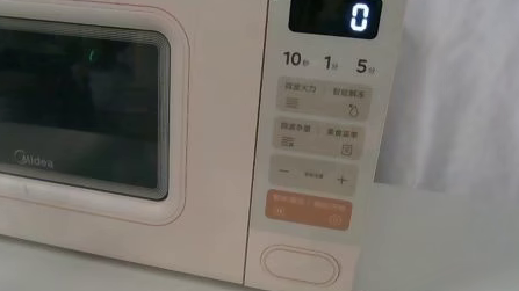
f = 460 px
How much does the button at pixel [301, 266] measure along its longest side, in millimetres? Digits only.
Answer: 58
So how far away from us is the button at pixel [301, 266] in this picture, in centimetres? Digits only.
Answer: 33.4
